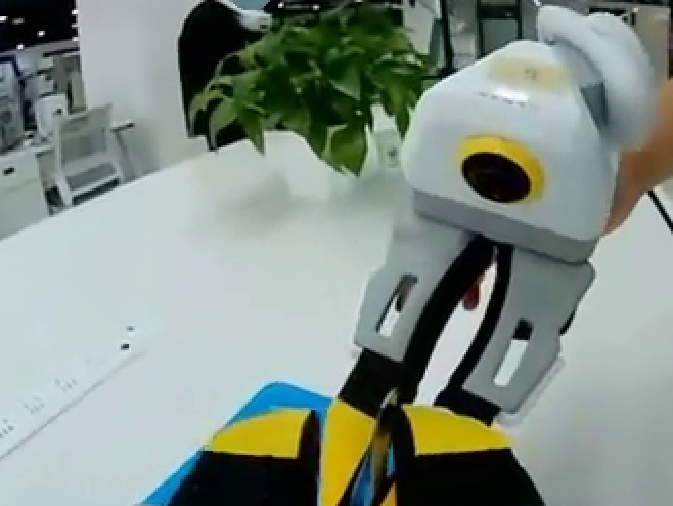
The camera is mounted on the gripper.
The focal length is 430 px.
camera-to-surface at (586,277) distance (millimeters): 141
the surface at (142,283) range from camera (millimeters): 515
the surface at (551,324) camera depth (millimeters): 140
